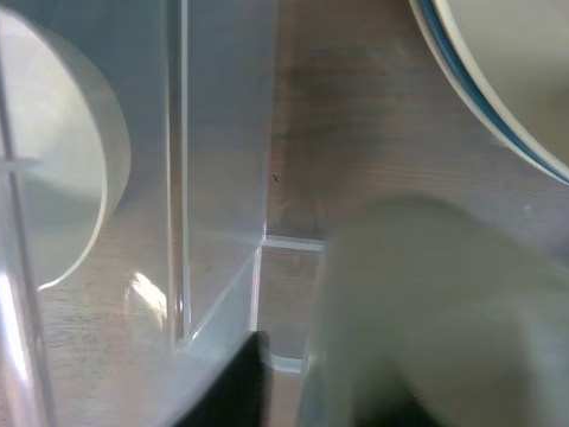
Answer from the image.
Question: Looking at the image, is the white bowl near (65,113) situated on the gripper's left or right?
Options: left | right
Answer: left

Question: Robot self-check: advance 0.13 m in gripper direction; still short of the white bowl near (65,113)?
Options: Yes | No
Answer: No

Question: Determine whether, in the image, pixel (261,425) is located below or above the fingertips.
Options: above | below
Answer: below

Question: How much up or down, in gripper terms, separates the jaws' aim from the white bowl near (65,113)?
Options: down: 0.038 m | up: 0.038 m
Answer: up: 0.038 m

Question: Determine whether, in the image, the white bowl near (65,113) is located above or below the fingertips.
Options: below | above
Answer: above

